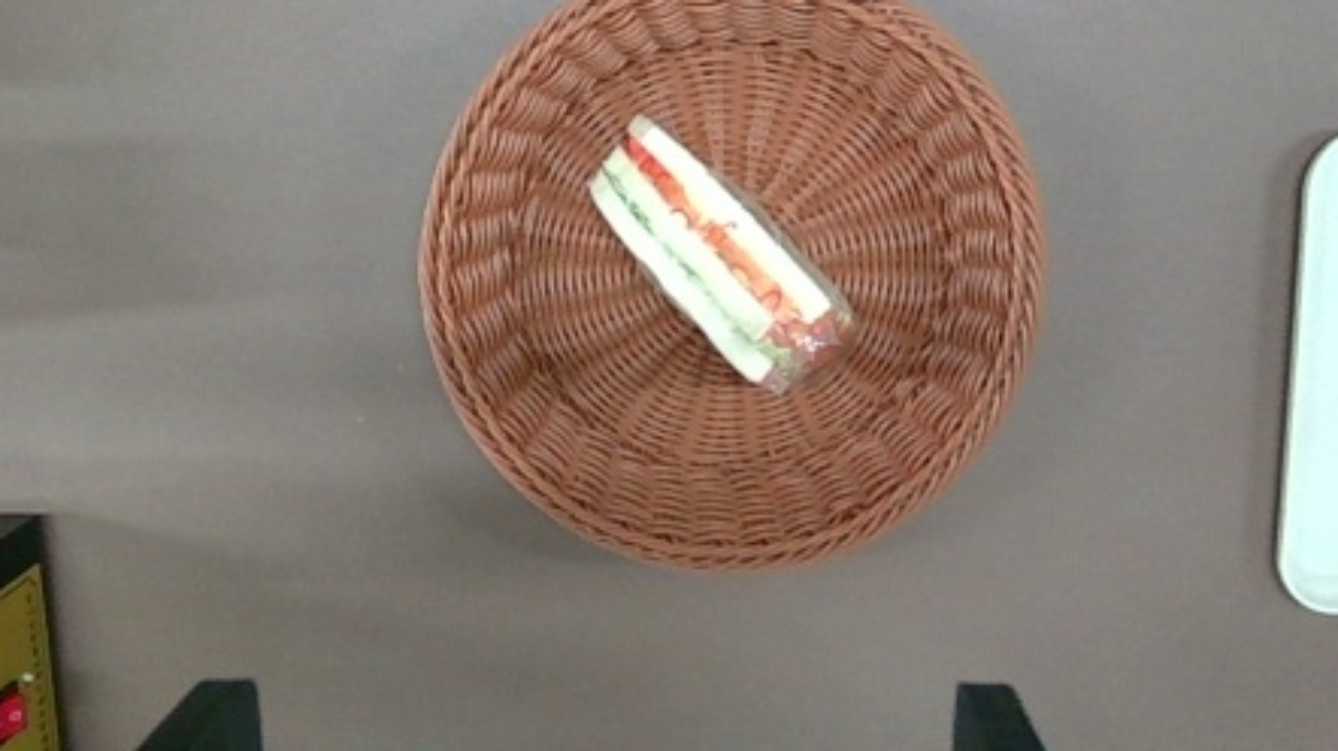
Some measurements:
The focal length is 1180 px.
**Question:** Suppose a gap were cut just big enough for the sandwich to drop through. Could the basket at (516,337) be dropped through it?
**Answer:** No.

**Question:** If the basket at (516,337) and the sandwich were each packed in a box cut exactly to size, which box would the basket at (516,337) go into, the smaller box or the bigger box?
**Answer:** The bigger box.

